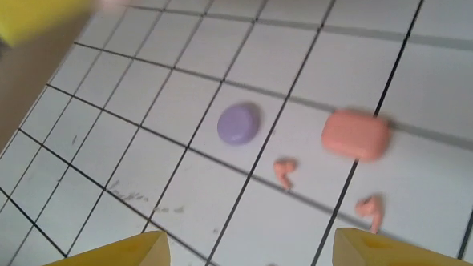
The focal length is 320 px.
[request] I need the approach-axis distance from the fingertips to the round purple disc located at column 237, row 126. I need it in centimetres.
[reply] 25.7 centimetres
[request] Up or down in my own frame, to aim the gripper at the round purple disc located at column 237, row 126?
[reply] down
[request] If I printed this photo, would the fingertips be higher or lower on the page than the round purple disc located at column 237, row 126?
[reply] lower
